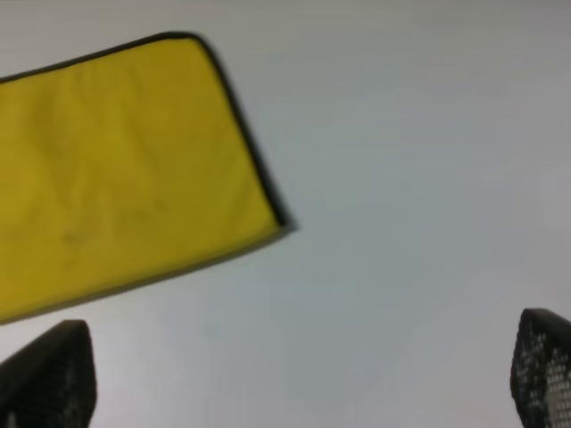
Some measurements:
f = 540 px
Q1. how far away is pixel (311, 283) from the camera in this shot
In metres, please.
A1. 0.441 m

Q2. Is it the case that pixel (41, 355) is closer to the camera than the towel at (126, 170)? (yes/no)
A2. Yes

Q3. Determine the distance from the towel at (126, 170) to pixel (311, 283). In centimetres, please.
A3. 20.5 cm

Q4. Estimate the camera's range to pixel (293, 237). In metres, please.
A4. 0.465 m

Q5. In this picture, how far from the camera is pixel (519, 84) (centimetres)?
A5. 54.1 cm

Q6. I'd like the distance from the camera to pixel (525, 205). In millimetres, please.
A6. 466 mm

